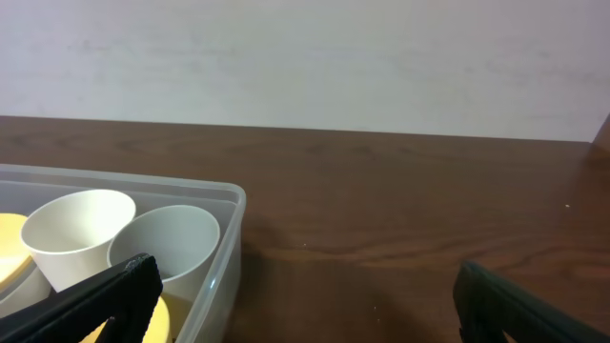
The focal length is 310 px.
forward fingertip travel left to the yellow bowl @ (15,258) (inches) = 4.2
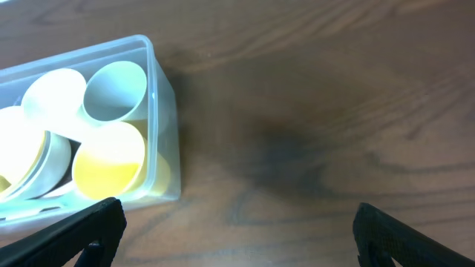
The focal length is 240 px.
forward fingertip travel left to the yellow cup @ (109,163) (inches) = 6.0
